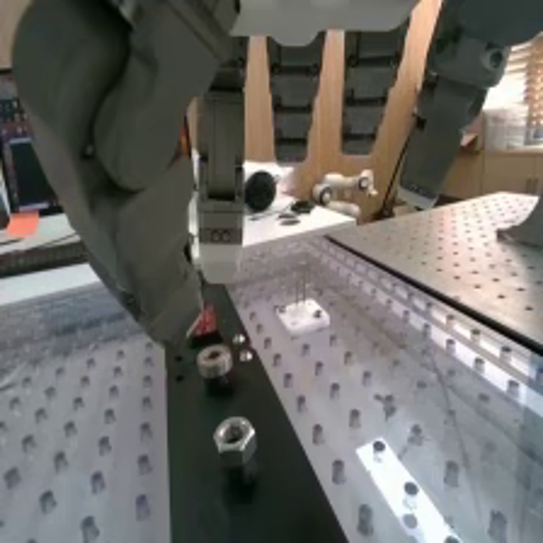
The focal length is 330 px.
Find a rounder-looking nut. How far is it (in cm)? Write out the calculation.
Position in the image: (233, 437)
Edge pixels: (216, 442), (255, 442)
Apparent span = 255 - 216 = 39 px
Physical span: about 1.9 cm
Distance = focal length * physical span / apparent span = 330 * 1.9 / 39 = 16.1 cm
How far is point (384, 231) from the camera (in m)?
0.52
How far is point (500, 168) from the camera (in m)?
2.57
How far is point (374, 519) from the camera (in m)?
0.15
